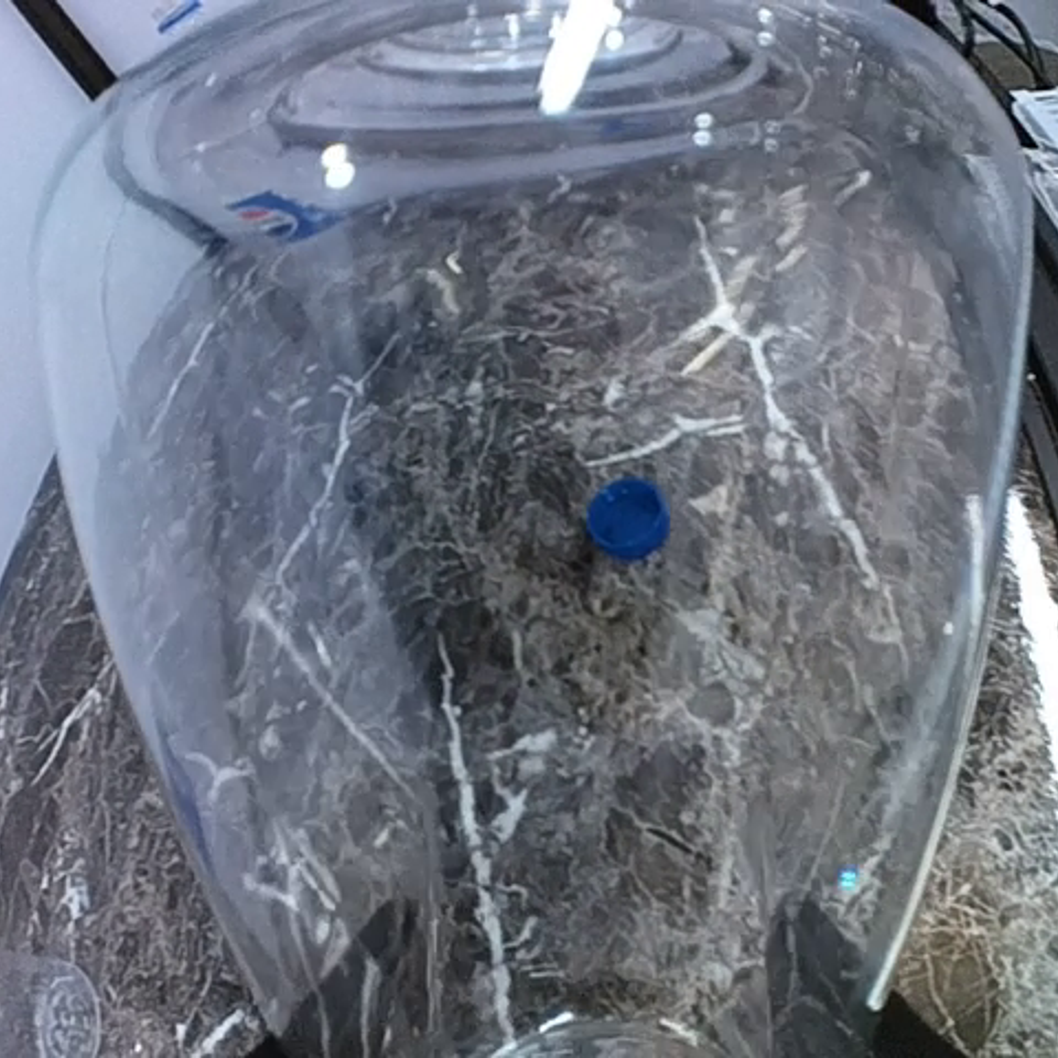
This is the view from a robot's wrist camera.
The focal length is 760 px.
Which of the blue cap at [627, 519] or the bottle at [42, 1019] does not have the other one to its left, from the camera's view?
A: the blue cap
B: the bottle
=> B: the bottle
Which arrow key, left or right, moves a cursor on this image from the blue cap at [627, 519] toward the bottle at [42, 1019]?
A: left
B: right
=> A: left
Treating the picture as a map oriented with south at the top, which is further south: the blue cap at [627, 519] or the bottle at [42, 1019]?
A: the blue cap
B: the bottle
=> A: the blue cap
